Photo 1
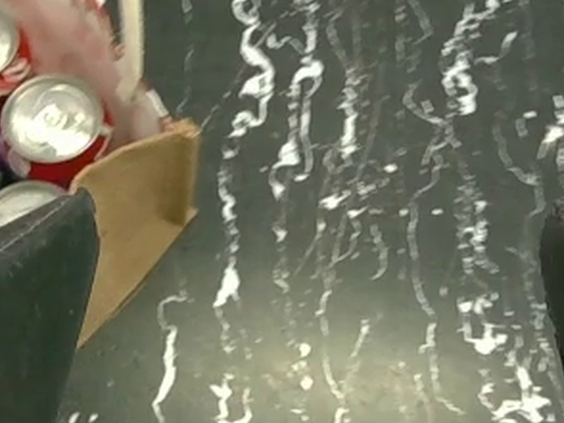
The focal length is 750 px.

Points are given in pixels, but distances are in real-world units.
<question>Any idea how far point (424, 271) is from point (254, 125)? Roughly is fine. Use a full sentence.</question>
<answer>As the crow flies, point (424, 271) to point (254, 125) is 168 mm.</answer>
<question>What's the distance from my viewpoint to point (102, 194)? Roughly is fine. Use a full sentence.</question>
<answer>Measured from the camera, point (102, 194) is 413 mm away.</answer>
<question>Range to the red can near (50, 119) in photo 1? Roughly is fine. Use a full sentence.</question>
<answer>The estimated depth of the red can near (50, 119) in photo 1 from the camera is 427 mm.</answer>
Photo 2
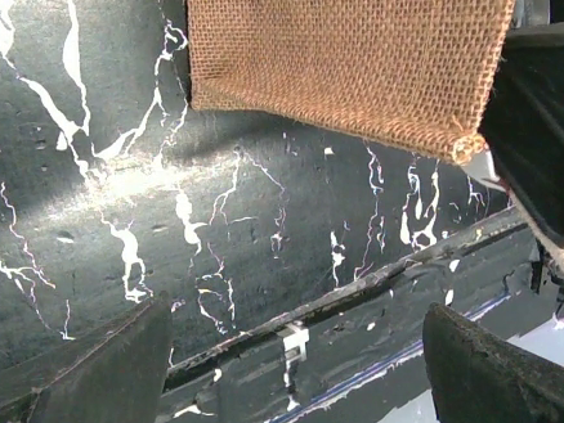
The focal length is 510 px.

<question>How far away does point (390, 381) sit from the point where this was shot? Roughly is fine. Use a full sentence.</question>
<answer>The z-distance from the camera to point (390, 381) is 403 mm.</answer>
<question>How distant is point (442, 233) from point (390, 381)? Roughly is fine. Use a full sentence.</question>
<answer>The distance from point (390, 381) to point (442, 233) is 128 mm.</answer>
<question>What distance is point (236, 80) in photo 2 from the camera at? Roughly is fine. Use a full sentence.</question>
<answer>From where the picture was taken, point (236, 80) in photo 2 is about 231 mm away.</answer>
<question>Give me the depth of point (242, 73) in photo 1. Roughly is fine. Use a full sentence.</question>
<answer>Along the camera's viewing axis, point (242, 73) in photo 1 is 585 mm out.</answer>
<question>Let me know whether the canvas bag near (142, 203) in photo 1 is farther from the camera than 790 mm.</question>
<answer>no</answer>
